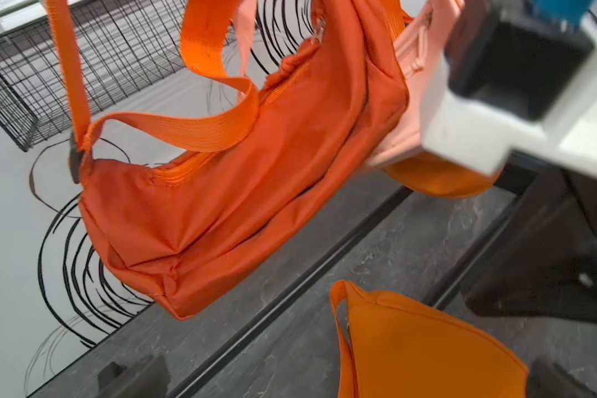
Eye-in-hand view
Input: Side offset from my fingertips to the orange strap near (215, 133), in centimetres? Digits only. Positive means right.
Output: -9.4
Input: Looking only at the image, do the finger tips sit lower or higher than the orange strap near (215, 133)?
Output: lower
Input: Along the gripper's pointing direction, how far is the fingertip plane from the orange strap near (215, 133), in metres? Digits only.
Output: 0.183
